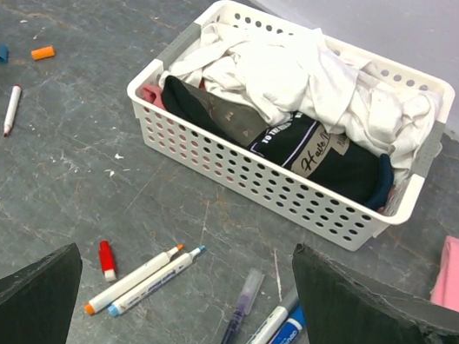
lateral correction for the red cap located at 106,252: Left.
the blue pen located at 249,291 left-right relation to gripper: Right.
gripper advance needed to reach the blue pen located at 249,291: 8.4 cm.
